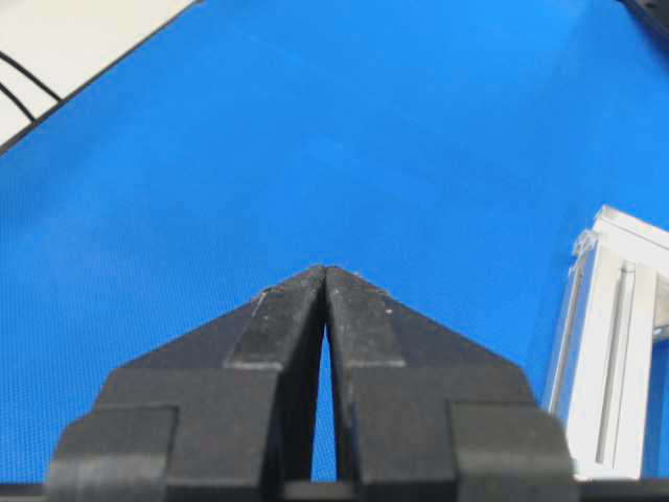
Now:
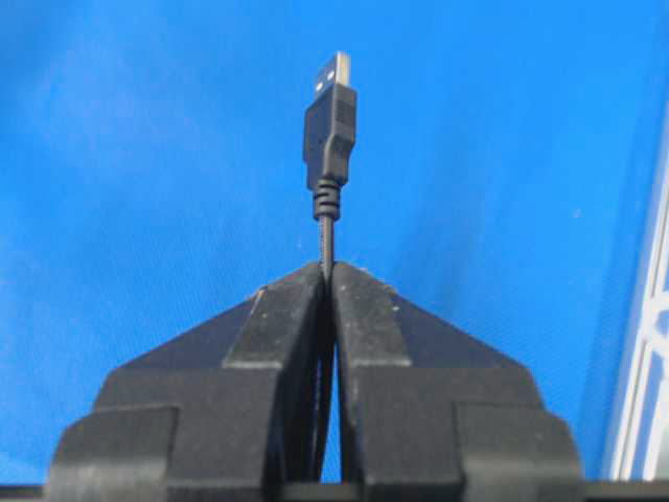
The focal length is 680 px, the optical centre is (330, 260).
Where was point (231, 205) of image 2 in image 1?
hidden
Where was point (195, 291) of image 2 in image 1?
hidden
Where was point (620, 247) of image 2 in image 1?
hidden
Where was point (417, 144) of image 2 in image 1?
hidden
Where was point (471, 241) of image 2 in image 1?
hidden
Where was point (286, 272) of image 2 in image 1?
hidden
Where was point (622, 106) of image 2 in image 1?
[527, 317]
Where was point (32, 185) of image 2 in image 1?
out of view
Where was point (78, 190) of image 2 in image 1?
[38, 321]
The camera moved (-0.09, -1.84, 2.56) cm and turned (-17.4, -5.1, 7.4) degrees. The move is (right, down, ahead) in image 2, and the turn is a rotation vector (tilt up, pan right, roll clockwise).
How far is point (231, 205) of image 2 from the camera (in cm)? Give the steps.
In image 1: hidden, so can't triangulate
Depth ≈ 23.0 cm
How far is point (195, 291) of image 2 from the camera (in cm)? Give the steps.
In image 1: hidden, so can't triangulate
Depth ≈ 21.7 cm
